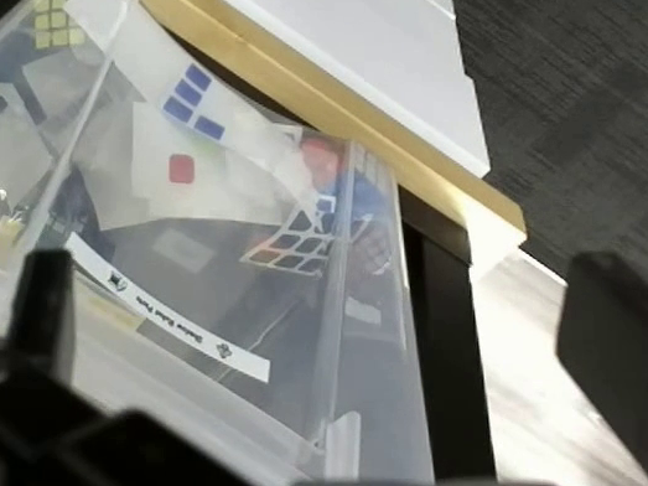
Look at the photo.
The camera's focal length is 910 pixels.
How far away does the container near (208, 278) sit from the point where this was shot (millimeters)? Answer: Approximately 398 mm
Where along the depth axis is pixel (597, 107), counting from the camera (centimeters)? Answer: Approximately 159.3 cm
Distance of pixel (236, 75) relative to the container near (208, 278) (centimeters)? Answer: Approximately 21.5 cm
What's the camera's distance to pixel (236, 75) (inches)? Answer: Approximately 22.6 in
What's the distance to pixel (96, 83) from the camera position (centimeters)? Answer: Approximately 40.2 cm
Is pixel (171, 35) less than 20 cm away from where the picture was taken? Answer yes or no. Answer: No
